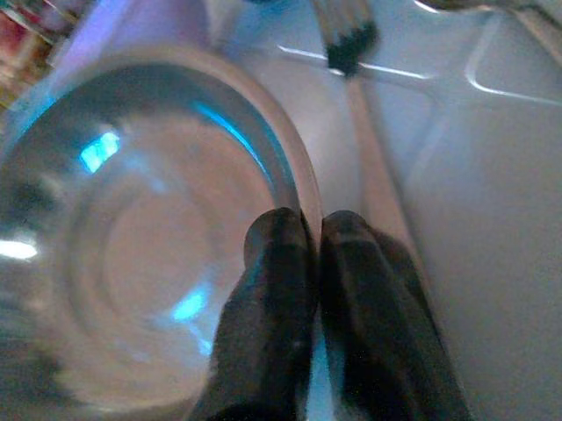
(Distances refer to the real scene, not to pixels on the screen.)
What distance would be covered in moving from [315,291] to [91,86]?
11.9 centimetres

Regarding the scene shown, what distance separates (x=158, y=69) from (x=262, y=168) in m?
0.049

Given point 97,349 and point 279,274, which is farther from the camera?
point 97,349

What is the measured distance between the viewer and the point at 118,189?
15.2 centimetres

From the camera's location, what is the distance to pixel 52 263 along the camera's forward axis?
0.506 ft

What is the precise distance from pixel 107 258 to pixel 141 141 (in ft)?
0.165

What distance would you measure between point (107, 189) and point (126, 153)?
0.019m

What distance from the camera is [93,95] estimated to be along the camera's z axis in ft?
0.455

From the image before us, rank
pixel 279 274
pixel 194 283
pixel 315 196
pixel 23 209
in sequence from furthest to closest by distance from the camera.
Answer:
pixel 23 209
pixel 194 283
pixel 315 196
pixel 279 274

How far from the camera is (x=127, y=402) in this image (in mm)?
128

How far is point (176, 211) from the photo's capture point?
0.445 ft

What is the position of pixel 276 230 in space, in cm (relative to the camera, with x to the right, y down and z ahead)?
(-0.1, 0.5, 7.9)

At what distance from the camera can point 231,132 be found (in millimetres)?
126

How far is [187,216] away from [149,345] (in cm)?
4.9

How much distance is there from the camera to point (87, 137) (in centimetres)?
15.2

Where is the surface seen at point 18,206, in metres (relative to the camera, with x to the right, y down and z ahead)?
(-0.115, 0.000, 0.154)

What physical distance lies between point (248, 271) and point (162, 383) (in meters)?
0.082

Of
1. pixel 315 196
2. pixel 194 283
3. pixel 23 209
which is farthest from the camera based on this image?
pixel 23 209

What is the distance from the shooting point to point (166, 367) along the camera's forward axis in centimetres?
12.6

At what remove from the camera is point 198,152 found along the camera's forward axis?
0.136 m

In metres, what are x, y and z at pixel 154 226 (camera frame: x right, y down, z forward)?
(-0.050, 0.008, 0.139)

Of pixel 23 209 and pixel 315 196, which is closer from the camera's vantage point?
pixel 315 196

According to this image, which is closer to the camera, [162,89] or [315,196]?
[315,196]
